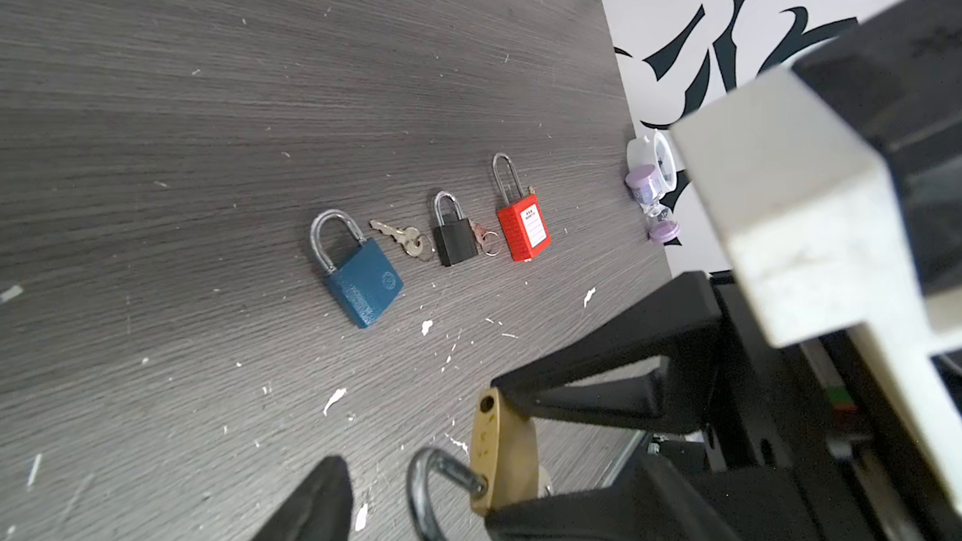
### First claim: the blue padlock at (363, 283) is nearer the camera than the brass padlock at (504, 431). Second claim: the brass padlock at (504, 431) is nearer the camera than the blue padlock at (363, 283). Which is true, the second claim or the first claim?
The second claim.

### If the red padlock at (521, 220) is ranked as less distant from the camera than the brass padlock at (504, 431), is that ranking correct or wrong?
Wrong.

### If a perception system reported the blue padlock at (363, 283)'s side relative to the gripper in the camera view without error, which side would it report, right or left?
Left.

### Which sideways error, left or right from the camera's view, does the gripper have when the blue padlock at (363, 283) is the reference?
Right.

